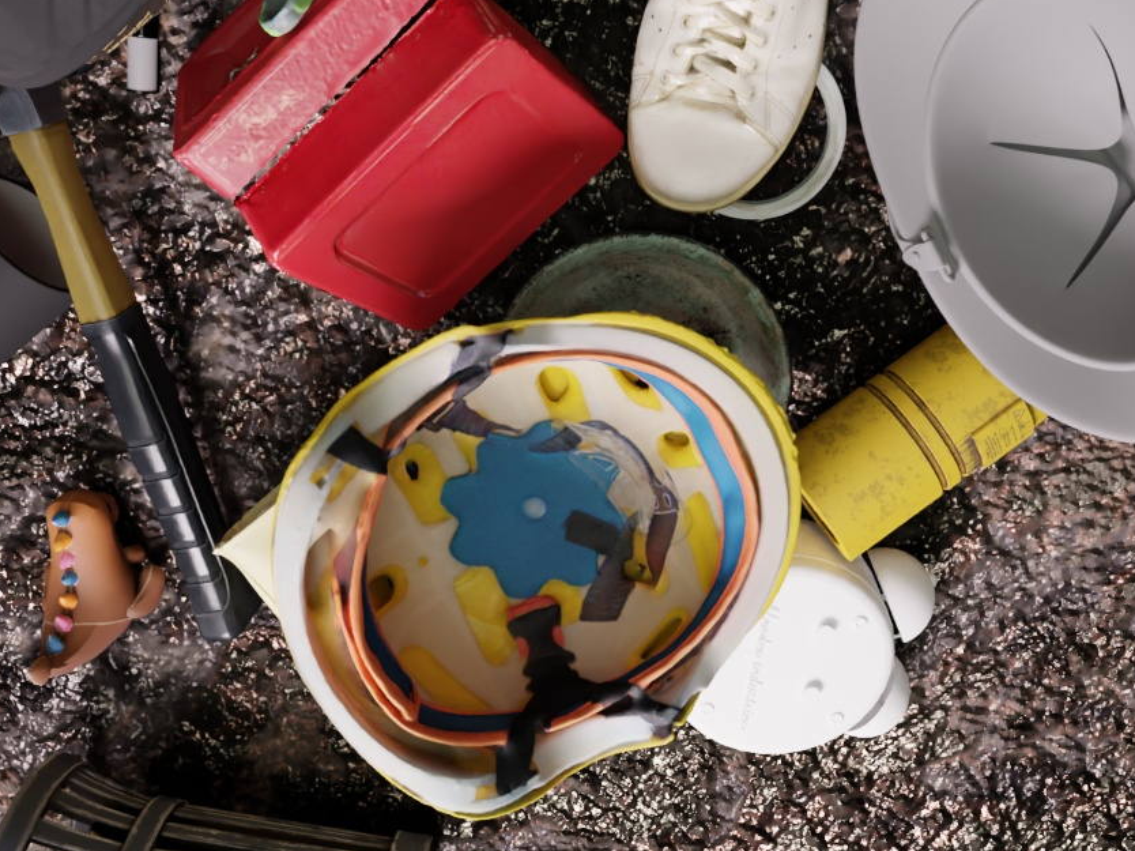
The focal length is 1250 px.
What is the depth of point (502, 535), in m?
0.53
